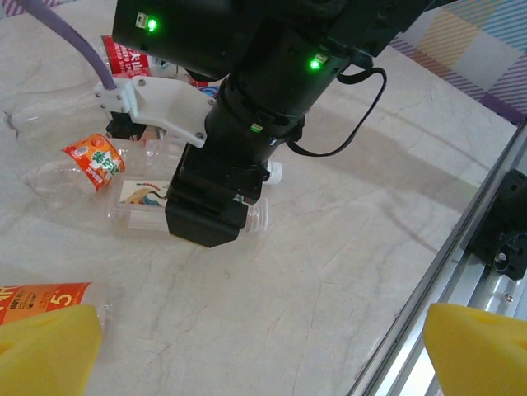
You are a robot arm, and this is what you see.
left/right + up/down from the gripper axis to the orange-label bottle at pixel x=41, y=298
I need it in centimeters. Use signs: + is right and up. -17, -11
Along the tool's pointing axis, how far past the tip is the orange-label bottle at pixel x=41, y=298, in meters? 0.12
